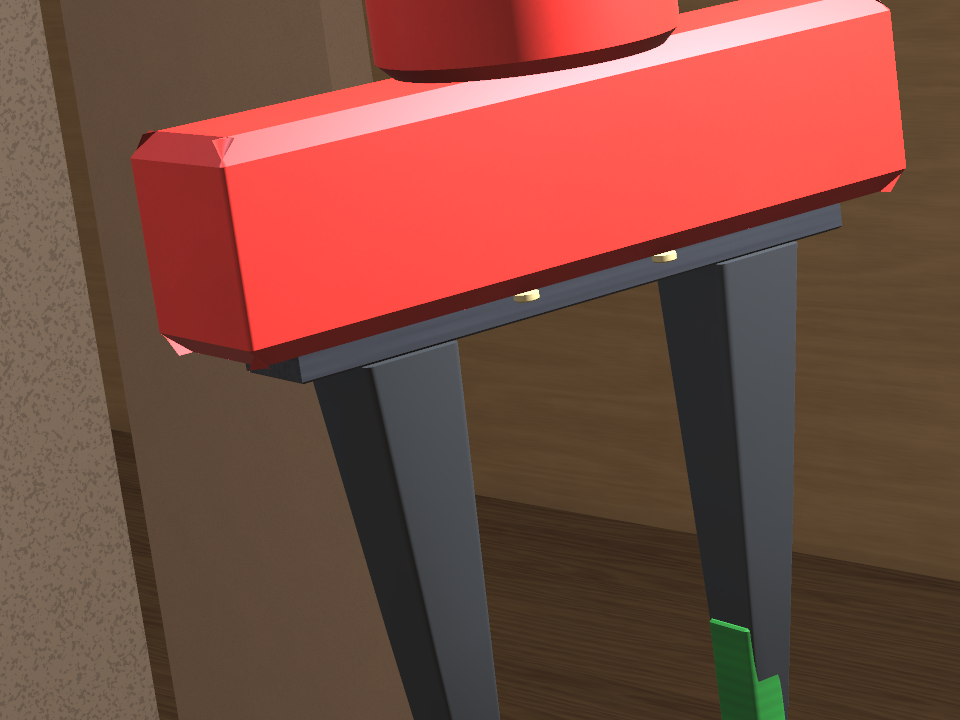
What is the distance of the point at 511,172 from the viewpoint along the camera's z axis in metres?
0.510

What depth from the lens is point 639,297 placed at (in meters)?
3.828

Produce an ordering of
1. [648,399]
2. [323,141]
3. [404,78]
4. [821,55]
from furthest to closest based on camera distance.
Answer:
[648,399] > [821,55] > [404,78] > [323,141]

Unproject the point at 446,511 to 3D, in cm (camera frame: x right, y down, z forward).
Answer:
(-0.6, 2.9, 51.9)

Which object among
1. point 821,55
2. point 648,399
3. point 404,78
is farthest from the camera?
point 648,399

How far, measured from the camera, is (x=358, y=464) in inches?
20.45

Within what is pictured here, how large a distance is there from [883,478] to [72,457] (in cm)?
171.9

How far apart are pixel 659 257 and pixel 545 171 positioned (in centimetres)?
3.5

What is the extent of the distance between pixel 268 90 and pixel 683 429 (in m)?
2.168

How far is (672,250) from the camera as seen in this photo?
0.540 metres

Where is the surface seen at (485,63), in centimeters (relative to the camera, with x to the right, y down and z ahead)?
(0.1, -5.4, 50.2)

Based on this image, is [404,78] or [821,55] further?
[821,55]

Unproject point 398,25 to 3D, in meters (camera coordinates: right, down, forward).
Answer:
(-0.015, -0.062, 0.511)

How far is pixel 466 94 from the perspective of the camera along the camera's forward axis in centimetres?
50.5

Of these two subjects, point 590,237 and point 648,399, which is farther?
point 648,399

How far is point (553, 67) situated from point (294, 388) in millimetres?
2305

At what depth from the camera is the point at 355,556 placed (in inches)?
109.97

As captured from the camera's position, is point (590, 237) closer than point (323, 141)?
No

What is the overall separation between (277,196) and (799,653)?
9.511 feet

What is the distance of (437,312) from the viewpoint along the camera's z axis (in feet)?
1.667

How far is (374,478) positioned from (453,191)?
0.057 metres

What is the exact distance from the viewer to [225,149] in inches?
18.77

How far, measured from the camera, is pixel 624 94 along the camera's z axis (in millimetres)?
524
